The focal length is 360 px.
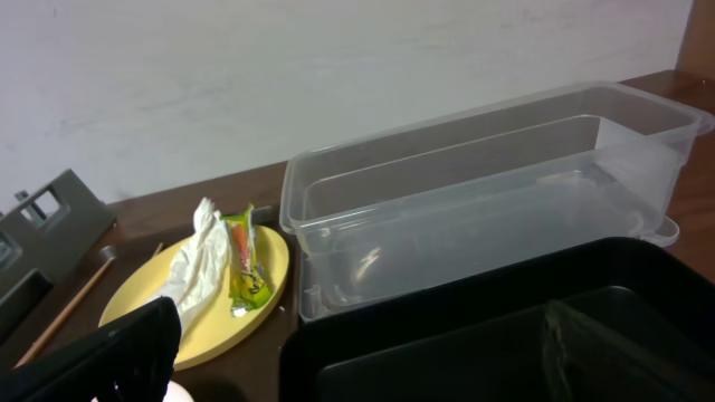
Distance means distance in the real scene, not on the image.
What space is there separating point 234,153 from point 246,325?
0.38 meters

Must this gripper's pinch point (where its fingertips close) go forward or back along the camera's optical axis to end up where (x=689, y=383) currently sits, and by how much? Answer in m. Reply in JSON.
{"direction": "back", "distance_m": 0.037}

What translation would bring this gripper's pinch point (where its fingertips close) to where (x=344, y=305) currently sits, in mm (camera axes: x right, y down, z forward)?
(-8, 56, 215)

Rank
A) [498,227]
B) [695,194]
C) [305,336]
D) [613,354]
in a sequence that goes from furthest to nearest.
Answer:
[695,194], [498,227], [305,336], [613,354]

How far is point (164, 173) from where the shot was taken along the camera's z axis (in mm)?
619

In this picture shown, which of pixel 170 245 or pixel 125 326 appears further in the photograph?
pixel 170 245

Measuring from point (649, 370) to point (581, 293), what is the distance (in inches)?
9.68

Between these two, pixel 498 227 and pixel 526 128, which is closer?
pixel 498 227

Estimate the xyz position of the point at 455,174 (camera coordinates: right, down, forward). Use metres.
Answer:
(0.109, -0.027, 0.393)

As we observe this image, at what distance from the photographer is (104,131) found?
0.58 m

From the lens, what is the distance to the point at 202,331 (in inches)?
12.72

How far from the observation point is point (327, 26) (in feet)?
1.72

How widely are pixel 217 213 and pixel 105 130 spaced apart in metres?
0.31

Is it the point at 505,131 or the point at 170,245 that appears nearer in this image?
the point at 505,131

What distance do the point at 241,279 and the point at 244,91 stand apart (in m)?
0.33

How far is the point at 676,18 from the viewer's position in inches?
21.79

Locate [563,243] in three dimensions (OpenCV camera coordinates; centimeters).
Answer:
(17.0, 3.6, 29.2)

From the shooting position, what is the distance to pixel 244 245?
37.6cm

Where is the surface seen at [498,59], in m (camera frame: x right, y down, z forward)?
(0.226, -0.219, 0.565)

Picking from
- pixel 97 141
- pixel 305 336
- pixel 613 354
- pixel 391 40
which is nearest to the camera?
pixel 613 354

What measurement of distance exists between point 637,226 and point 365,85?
15.90 inches

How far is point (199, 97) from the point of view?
1.843ft

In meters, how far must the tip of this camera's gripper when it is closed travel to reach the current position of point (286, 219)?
0.18

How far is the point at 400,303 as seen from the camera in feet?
0.84

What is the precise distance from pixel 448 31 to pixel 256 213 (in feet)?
1.27

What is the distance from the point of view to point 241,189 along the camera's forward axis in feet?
1.86

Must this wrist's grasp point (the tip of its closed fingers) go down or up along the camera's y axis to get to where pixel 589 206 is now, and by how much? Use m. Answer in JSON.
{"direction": "up", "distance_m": 0.030}
